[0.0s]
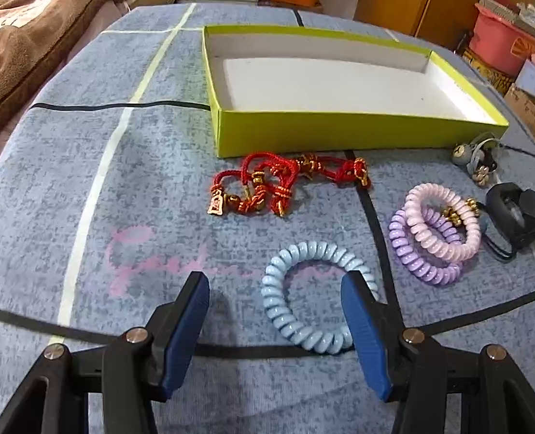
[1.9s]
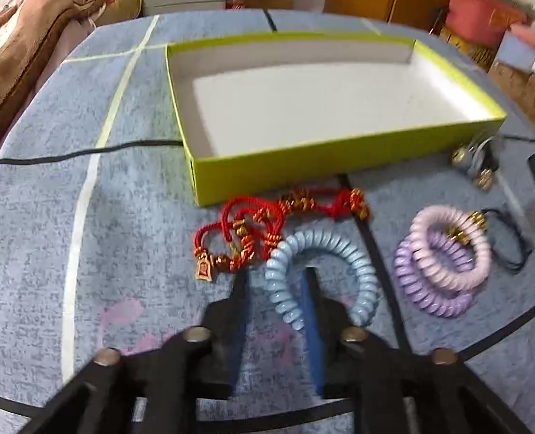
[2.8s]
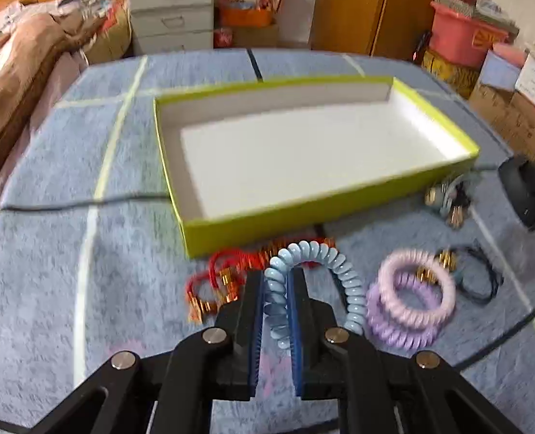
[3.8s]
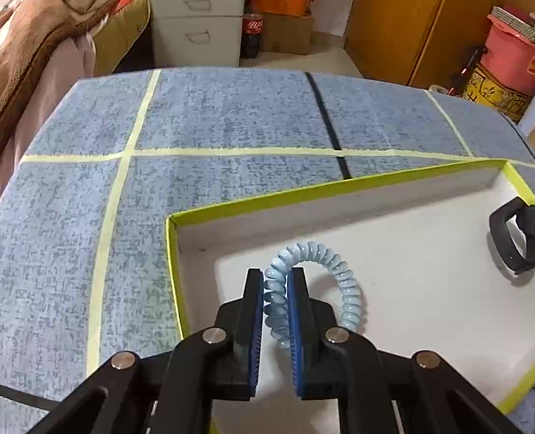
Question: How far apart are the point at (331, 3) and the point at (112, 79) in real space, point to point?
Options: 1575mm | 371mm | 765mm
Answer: 1575mm

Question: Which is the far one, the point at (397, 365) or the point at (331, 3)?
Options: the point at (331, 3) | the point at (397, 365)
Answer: the point at (331, 3)

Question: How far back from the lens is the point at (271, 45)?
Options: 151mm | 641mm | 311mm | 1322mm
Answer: 1322mm

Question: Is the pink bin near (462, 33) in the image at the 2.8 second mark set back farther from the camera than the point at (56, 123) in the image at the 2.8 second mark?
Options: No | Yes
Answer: Yes

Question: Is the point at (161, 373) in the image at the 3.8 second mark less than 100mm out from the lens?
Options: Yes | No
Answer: Yes

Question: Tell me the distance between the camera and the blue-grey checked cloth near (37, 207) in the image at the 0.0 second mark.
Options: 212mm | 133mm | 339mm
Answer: 133mm

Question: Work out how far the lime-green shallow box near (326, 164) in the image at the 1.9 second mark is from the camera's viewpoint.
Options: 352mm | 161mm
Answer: 161mm

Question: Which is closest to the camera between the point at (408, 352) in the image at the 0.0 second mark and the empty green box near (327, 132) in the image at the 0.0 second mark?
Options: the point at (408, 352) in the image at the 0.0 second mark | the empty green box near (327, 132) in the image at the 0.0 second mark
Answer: the point at (408, 352) in the image at the 0.0 second mark

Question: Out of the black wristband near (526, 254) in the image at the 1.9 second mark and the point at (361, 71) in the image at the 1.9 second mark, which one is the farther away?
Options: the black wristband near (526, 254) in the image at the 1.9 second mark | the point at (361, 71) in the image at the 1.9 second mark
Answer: the point at (361, 71) in the image at the 1.9 second mark

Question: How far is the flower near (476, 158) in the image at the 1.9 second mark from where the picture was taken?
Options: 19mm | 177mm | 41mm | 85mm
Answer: 177mm

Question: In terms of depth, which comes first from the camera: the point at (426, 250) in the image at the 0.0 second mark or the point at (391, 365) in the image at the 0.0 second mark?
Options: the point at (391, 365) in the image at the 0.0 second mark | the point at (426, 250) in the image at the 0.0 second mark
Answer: the point at (391, 365) in the image at the 0.0 second mark

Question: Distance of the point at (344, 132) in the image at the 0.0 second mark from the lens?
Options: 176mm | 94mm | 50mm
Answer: 176mm

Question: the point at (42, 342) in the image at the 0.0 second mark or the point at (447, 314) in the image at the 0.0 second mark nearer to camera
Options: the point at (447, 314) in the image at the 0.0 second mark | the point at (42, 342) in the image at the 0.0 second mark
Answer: the point at (42, 342) in the image at the 0.0 second mark

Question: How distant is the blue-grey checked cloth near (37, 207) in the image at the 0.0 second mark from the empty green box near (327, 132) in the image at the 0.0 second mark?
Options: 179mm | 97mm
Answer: 179mm

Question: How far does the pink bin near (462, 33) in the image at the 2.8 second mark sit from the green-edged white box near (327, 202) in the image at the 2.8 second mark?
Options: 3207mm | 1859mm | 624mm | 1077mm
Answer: 1077mm

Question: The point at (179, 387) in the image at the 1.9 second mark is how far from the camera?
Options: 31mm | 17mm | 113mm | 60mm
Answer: 60mm

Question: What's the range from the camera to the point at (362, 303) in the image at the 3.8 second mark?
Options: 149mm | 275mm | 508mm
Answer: 149mm

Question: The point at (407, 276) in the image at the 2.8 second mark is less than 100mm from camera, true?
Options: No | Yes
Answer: No

